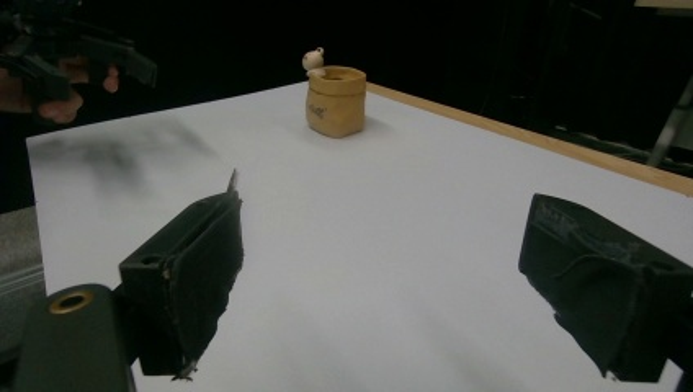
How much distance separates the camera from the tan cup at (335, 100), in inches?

17.6 inches

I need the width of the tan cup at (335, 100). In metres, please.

0.076 metres

